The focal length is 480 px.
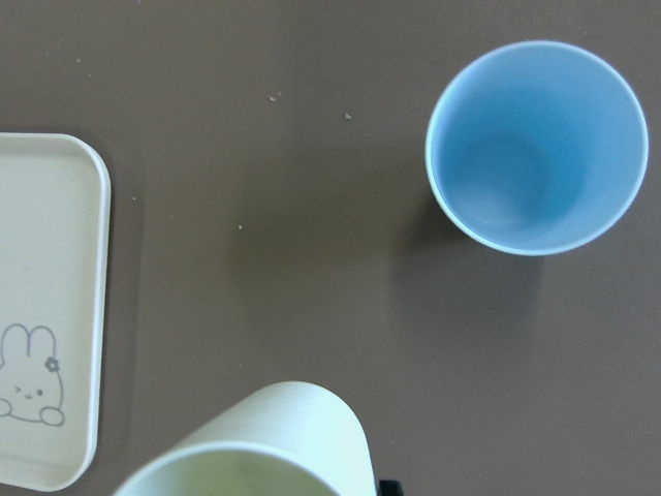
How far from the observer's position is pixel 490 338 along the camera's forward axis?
25.4 cm

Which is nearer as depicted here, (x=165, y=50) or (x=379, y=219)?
(x=379, y=219)

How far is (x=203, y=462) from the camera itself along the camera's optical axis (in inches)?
7.33

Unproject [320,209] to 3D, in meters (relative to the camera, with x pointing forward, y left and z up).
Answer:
(0.273, 0.006, 0.021)

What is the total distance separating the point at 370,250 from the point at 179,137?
0.14 meters

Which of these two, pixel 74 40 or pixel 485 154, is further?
pixel 74 40

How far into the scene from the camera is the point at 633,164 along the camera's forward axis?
0.560 ft

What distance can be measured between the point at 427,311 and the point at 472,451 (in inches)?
3.06

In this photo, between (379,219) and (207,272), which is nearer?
(379,219)

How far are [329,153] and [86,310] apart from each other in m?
0.18

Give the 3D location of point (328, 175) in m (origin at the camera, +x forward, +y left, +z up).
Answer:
(0.273, 0.002, 0.041)

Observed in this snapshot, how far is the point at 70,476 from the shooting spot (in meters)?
0.30

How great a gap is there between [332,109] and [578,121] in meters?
0.13

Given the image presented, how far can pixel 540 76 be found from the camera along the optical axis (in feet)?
0.61

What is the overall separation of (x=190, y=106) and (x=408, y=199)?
0.471ft

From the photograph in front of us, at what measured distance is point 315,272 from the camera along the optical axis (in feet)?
0.90

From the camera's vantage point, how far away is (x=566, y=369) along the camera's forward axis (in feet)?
0.81

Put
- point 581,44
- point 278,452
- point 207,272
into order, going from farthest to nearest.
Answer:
point 207,272
point 581,44
point 278,452

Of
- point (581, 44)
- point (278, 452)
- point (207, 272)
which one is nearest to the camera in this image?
point (278, 452)

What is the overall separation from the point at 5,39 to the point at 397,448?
0.36 metres

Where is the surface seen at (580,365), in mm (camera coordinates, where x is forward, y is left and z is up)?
(245, -128, -61)

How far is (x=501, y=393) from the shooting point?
25.3cm

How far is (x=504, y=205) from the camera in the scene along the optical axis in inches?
9.93
